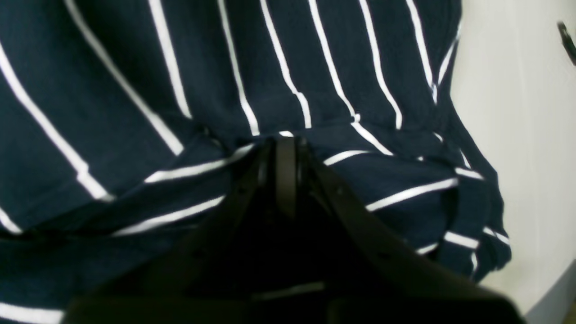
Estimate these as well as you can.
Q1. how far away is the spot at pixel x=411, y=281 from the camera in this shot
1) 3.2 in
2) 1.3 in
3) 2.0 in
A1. 3) 2.0 in

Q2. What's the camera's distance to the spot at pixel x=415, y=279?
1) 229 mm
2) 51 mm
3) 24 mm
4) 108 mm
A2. 2) 51 mm

